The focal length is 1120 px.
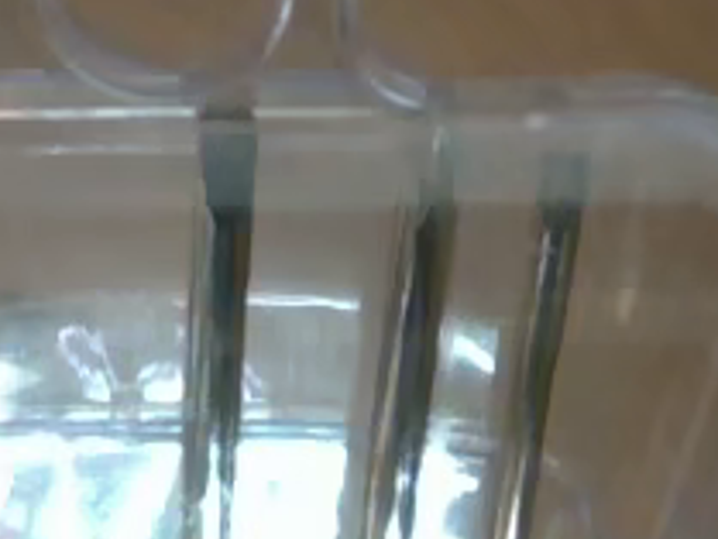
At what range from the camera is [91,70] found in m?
0.26

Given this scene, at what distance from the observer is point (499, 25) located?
290 mm

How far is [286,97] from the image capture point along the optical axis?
269 millimetres

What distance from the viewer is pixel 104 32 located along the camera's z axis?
26.3 centimetres

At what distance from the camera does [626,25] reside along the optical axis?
299 millimetres

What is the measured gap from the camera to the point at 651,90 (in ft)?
1.00

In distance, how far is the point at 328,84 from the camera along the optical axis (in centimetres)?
27.6

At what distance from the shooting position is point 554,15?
0.29 meters

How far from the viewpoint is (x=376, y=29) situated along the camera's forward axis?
0.924 ft
